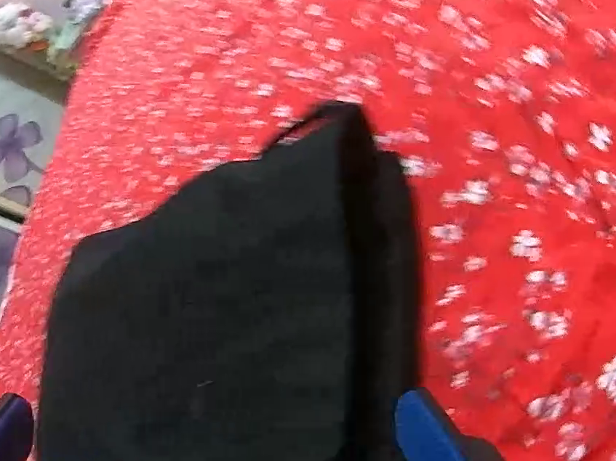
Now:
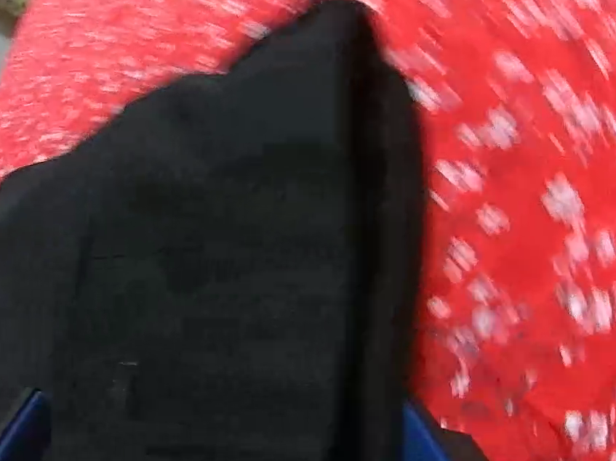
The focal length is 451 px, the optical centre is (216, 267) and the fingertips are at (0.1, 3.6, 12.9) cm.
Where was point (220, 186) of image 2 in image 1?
[257, 251]
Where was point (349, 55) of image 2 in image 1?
[342, 155]
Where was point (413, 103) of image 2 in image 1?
[404, 173]
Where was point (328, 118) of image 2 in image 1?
[331, 202]
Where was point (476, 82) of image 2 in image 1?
[453, 151]
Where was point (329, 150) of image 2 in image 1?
[334, 223]
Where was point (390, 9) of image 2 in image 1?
[386, 88]
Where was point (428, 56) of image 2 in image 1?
[415, 130]
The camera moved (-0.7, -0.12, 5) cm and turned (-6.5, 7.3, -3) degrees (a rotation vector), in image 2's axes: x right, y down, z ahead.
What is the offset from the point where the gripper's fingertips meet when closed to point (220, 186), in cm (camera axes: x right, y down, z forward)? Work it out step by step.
Same point in image 1: (257, 251)
Lens distortion: small
Corrected for the turn = (257, 251) rotated by (6.5, -7.3, 3) degrees = (202, 200)
Disparity in x = 202 - 220 = -18 px
Pixels from centre = 202 - 216 = -14 px
Depth = (focal length * move right - pixels from centre * move ahead) / disparity = (451 * (-0.7) - (-14) * 5) / (-18) = (-315.7 - (-70)) / (-18) = -245.7 / (-18) = 13.6 cm
Right of the camera = (x - centre x) * depth / focal length = (220 - 216) * 13.6 / 451 = 0.1 cm
Down from the camera = (y - centre y) * depth / focal length = (186 - 267) * 13.6 / 451 = -2.4 cm
From the fingertips = (right, down, depth) - fingertips = (0.1, -2.4, 13.6) - (0.1, 3.6, 12.9) = (0.0, -6.0, 0.7) cm
Between the fingers? no
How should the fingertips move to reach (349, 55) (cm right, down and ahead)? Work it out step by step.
Same point in image 1: (342, 155)
Lens distortion: too large to triangulate
Depth by eye ≈ 12.2 cm
Right of the camera ≈ 4.0 cm
Down from the camera ≈ -6.5 cm
From the fingertips = (right, down, depth) - fingertips = (4.0, -6.5, 12.2) - (0.1, 3.6, 12.9) = (3.9, -10.1, -0.7) cm
Between the fingers? no
